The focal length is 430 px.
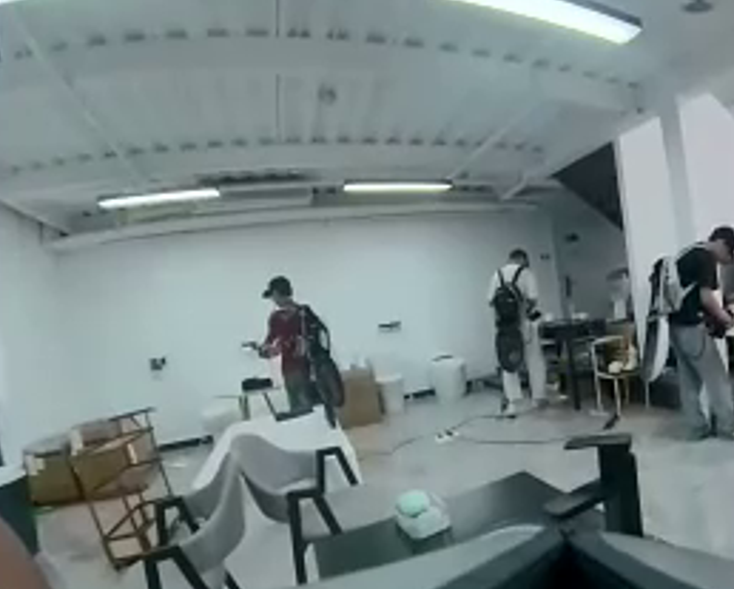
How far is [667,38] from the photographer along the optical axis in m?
2.237

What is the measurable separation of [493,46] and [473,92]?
0.674 metres

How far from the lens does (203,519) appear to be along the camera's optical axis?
1629 mm

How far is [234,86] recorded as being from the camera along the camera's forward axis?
10.441 feet

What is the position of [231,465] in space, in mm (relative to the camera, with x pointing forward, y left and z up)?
(1479, 475, -544)

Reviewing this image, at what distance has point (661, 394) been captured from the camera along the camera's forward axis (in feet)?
9.680

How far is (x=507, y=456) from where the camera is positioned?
9.501ft

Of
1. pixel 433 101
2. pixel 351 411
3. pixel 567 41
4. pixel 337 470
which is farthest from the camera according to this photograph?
pixel 351 411

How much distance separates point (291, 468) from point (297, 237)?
3.885 meters

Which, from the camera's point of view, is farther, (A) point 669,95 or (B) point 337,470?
(A) point 669,95

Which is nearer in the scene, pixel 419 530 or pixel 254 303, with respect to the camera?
pixel 419 530

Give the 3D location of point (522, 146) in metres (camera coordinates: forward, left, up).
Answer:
(4.396, -1.561, 1.648)

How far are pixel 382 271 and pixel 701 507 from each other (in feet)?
14.718

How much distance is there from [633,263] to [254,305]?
4262 millimetres

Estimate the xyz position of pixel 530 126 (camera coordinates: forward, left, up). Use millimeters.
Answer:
(3918, -1473, 1692)

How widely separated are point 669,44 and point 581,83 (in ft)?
2.477

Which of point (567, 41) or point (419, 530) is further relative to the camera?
point (567, 41)

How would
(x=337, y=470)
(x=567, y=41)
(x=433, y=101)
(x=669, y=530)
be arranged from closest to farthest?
1. (x=669, y=530)
2. (x=337, y=470)
3. (x=567, y=41)
4. (x=433, y=101)

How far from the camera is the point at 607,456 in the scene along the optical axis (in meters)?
0.504

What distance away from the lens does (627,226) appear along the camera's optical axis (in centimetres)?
341.9

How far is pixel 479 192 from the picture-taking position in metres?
5.370

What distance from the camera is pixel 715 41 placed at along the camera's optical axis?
2.077 meters

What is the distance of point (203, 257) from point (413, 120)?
2975 mm
